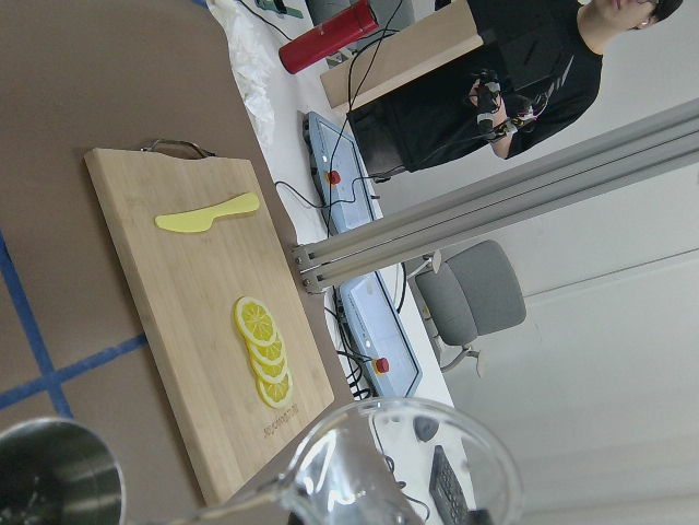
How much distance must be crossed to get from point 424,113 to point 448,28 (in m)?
0.34

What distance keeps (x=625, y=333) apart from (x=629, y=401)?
0.34 m

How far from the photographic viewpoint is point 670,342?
2286 millimetres

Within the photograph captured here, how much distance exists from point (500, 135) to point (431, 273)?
101.0cm

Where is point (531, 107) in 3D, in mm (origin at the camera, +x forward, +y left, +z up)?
(1182, -422, 358)

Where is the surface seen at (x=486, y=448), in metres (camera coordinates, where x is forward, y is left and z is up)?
(0.176, -0.047, -0.065)

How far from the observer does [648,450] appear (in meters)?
2.41

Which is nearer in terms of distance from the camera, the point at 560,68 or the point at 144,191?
the point at 144,191

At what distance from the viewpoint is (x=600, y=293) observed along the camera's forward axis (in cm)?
235.2

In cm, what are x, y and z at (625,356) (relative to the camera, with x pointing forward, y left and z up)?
(236.9, -128.8, -44.7)

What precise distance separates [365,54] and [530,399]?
200.7cm

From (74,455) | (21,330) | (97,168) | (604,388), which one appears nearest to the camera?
(74,455)

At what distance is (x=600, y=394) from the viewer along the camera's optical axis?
2445 millimetres

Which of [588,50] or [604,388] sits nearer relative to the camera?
[588,50]

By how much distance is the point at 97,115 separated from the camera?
476 millimetres

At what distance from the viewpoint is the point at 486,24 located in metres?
1.13

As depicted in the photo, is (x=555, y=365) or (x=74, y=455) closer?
(x=74, y=455)

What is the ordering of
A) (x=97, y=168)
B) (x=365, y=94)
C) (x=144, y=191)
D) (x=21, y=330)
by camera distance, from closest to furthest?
(x=21, y=330)
(x=97, y=168)
(x=144, y=191)
(x=365, y=94)

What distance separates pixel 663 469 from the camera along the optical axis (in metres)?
2.25

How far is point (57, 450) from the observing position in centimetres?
15.1

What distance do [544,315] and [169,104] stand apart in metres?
2.26

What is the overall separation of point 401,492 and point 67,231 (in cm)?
36.7

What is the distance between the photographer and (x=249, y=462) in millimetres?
484
